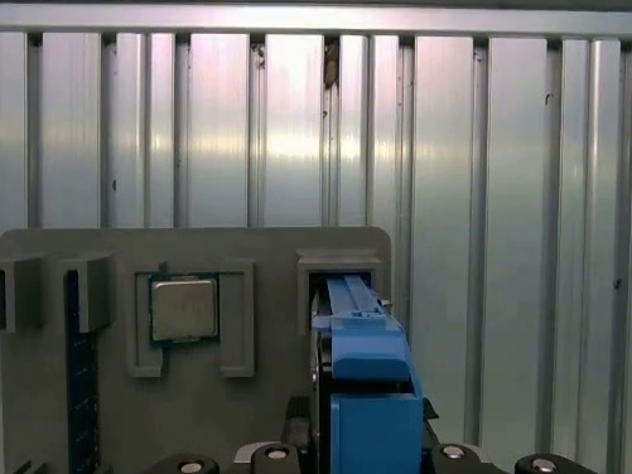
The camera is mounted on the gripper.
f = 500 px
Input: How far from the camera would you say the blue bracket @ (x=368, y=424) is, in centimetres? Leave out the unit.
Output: 11.5
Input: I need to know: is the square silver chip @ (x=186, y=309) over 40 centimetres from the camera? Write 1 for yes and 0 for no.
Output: 0
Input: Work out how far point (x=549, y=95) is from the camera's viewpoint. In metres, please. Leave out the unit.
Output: 0.269
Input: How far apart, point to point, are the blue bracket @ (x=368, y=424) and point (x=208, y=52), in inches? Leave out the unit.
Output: 8.6
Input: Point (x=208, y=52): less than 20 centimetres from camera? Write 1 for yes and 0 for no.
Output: 0
